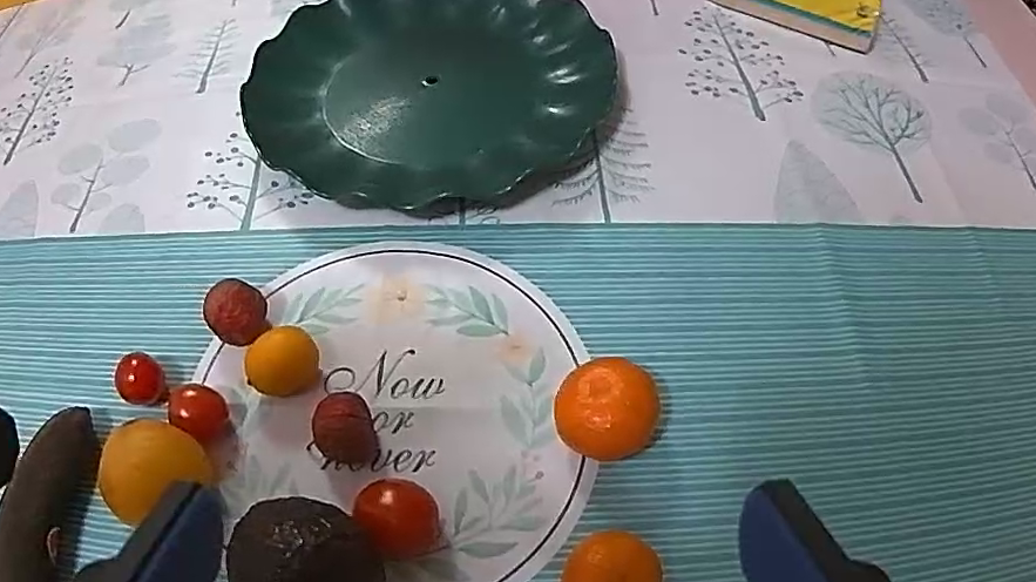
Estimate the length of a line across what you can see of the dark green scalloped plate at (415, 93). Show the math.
Real span ≈ 23.8 cm
Edge pixels: (242, 114), (616, 60)
Span in pixels = sqrt((616 - 242)^2 + (114 - 60)^2) = 378 px
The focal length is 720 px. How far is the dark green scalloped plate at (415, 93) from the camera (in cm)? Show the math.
Distance from the camera = focal length * real span / span in pixels = 720 * 23.8 / 378 = 45.3 cm
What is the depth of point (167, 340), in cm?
35.9
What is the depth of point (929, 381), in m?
0.321
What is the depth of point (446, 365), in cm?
34.4
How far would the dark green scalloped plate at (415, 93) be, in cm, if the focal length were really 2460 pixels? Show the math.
Distance from the camera = focal length * real span / span in pixels = 2460 * 23.8 / 378 = 154.9 cm
